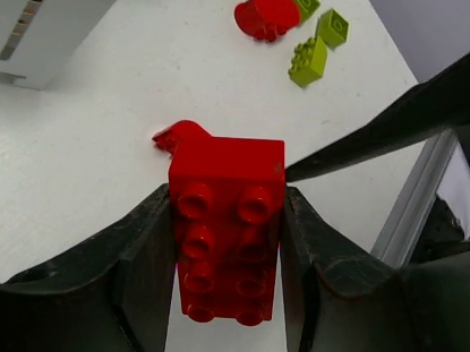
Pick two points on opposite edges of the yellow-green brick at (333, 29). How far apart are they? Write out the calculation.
Real size ≈ 4.1 cm
Endpoints: (321, 18), (346, 40)
Apparent size = √((346 − 321)² + (40 − 18)²) = 33 px
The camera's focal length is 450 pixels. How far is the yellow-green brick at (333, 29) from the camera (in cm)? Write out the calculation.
Depth = focal length × real size / apparent size = 450 × 4.1 / 33 = 55.9 cm
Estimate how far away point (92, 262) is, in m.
0.08
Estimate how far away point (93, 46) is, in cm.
34.4
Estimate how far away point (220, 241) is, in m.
0.13
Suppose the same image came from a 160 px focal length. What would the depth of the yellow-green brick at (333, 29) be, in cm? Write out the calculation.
Depth = focal length × real size / apparent size = 160 × 4.1 / 33 = 19.9 cm
